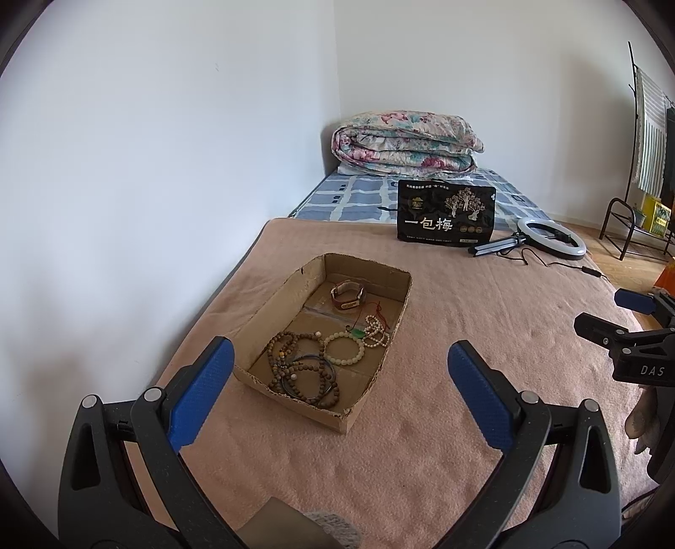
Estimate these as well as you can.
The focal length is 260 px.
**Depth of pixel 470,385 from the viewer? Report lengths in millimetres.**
~81 millimetres

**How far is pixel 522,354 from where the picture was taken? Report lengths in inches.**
~12.1 inches

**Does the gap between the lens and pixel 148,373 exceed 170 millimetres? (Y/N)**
Y

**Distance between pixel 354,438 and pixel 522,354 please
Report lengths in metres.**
~0.277 metres

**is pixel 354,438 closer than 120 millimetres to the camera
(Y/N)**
N

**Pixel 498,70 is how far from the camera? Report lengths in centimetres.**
~109.2 centimetres

